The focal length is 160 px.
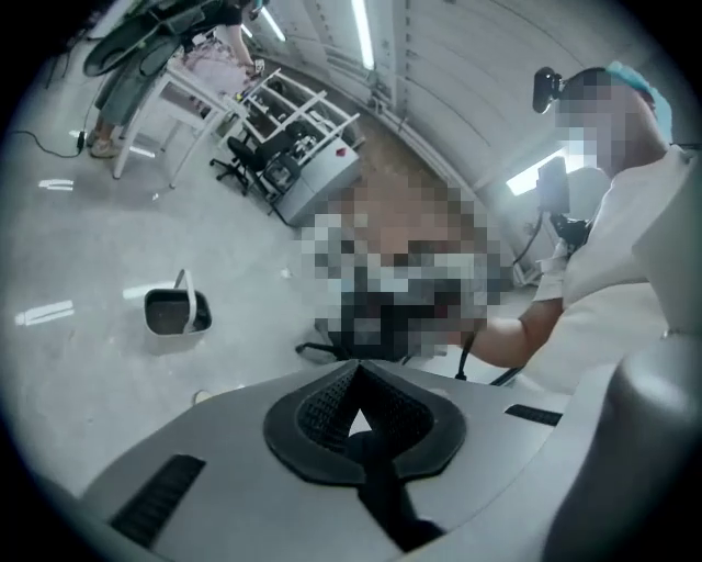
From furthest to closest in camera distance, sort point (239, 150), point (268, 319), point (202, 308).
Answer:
point (239, 150) > point (268, 319) > point (202, 308)

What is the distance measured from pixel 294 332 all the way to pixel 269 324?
22.5cm

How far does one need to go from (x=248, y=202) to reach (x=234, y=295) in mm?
1551

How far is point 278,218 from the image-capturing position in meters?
2.38

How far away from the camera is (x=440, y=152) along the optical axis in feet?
7.47

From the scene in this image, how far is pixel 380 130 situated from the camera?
2475mm

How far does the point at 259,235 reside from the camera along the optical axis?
1.67m

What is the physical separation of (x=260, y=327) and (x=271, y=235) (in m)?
1.31

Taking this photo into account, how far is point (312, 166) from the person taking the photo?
2231 mm

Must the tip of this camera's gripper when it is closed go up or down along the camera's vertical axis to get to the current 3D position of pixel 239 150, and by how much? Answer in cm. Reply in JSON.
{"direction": "up", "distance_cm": 160.3}

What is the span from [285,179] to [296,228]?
2.796 ft

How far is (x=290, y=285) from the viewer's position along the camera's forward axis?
159.1 cm

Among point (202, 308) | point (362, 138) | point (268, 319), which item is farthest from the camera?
point (362, 138)

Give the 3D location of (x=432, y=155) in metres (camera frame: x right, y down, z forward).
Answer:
(1.208, -1.910, 2.066)

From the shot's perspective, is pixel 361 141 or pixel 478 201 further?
pixel 361 141

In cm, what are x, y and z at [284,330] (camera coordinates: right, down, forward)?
(-52.6, 39.3, 117.2)

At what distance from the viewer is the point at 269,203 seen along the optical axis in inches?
95.25

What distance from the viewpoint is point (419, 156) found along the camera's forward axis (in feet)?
7.78

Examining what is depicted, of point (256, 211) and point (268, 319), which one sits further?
point (256, 211)

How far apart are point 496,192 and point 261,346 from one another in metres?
3.29

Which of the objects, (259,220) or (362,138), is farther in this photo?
(362,138)

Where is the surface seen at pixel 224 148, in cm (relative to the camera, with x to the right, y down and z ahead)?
(-233.4, -234.9, 205.6)

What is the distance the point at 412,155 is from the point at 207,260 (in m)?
3.29

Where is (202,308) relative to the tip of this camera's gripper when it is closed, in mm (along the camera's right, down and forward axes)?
(-670, 77, 460)

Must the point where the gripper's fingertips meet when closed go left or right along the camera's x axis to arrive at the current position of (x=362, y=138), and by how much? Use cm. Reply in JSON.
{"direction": "right", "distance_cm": 14.4}

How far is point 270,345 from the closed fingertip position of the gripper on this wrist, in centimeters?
110.8

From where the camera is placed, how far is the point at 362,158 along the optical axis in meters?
2.63
